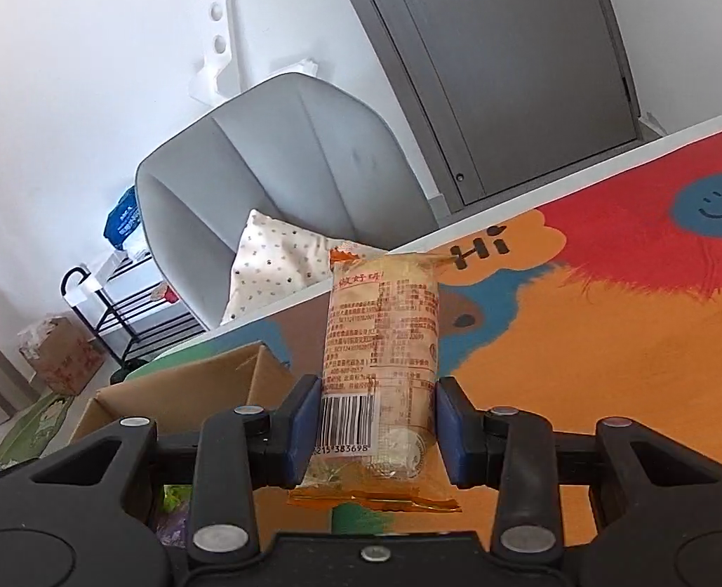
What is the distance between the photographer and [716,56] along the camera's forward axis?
103.5 cm

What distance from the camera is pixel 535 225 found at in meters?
0.448

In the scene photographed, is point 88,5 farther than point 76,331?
No

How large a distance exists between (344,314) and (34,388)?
3.007 meters

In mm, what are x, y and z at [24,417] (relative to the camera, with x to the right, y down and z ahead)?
(-1860, 710, 2410)

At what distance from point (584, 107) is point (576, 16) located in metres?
0.361

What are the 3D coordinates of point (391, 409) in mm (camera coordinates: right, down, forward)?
(8, 29, 131)

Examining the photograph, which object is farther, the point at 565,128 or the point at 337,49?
the point at 565,128

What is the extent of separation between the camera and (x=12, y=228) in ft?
6.926

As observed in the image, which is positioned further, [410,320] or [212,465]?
[410,320]

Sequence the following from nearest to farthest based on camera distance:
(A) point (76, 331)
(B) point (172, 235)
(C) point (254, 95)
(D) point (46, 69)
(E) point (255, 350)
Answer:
(E) point (255, 350), (B) point (172, 235), (C) point (254, 95), (D) point (46, 69), (A) point (76, 331)

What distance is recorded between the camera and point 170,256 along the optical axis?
803mm

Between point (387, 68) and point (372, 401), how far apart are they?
5.886 feet

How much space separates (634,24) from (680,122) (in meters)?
0.375

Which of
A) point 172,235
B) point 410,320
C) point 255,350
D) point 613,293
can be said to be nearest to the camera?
point 410,320

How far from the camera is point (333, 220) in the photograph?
0.954 metres

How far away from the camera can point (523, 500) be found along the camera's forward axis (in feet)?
0.223

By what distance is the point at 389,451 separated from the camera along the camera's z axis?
0.124 metres

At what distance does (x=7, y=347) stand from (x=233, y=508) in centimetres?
302.2

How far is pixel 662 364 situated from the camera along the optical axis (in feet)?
0.909

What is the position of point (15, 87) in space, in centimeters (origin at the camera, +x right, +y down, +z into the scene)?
(-146.8, -83.7, 172.8)

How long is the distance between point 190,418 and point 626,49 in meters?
1.941

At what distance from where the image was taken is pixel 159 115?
1.829 metres
